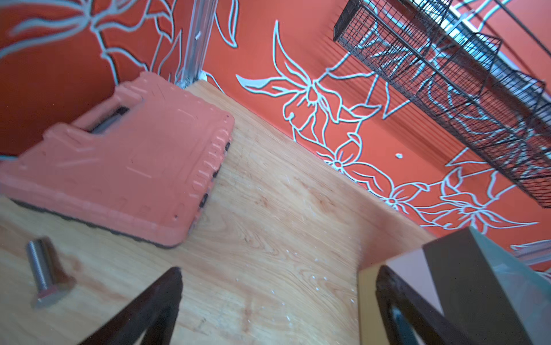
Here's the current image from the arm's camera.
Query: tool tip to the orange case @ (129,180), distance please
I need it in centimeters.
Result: 23.9cm
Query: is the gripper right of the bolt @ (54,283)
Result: yes
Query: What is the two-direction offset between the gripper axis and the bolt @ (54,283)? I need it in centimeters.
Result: 22.9cm to the left, 10.0cm down
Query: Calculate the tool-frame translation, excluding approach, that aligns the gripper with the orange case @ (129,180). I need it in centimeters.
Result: 18.6cm to the left, 3.4cm down
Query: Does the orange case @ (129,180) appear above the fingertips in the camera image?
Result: yes
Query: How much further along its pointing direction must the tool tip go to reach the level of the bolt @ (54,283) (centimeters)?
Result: 6.4cm
